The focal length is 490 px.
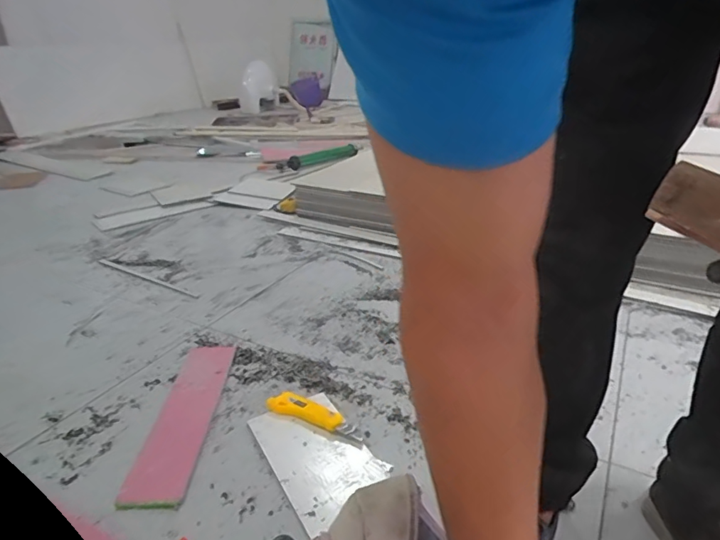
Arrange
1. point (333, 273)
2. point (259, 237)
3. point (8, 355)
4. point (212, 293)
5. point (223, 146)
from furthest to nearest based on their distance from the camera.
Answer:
point (223, 146) > point (259, 237) > point (333, 273) > point (212, 293) > point (8, 355)

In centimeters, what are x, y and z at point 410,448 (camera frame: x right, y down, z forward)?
(7.3, 26.1, 72.2)

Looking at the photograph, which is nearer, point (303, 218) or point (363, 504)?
point (363, 504)

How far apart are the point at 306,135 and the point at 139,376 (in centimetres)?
190.4

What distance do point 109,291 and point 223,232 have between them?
400 mm

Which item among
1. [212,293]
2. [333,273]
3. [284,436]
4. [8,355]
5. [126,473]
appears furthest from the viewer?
[333,273]

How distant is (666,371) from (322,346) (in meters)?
0.632

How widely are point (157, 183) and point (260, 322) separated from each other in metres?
0.871

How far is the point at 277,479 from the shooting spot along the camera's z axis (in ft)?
2.175

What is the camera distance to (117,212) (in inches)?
55.44

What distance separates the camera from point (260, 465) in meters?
0.685

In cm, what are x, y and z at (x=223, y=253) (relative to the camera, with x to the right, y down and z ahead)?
(-35.4, -4.3, 127.6)

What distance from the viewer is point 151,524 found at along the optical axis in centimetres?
59.0

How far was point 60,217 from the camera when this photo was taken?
4.331 ft

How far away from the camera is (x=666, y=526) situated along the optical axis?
1.867ft

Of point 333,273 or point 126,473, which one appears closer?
point 126,473

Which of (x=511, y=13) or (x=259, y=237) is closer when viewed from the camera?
(x=511, y=13)

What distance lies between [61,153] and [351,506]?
1.832m

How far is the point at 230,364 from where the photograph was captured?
2.854 ft

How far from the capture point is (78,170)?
1665mm

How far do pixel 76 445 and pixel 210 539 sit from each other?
0.255 metres

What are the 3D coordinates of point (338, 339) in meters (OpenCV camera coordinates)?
(-0.043, 0.138, 0.980)

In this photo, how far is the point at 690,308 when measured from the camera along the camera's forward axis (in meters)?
1.089
